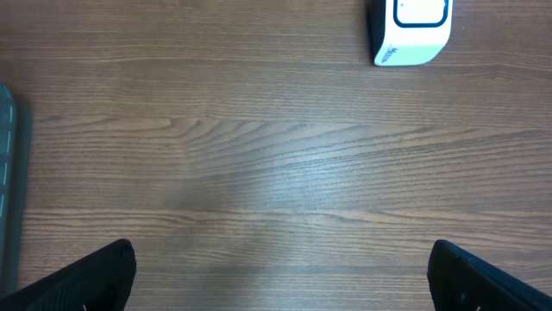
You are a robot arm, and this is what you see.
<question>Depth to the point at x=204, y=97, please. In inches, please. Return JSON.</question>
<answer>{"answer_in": 15.4}</answer>
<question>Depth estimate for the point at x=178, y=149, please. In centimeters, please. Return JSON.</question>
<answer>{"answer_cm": 37.7}</answer>
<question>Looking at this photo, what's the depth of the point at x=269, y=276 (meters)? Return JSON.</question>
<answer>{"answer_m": 0.359}</answer>
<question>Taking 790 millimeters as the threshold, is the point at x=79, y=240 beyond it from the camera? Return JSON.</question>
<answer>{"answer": false}</answer>
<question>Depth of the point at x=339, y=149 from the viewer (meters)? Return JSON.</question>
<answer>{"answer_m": 0.391}</answer>
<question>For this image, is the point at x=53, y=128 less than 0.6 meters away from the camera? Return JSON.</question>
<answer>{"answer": true}</answer>
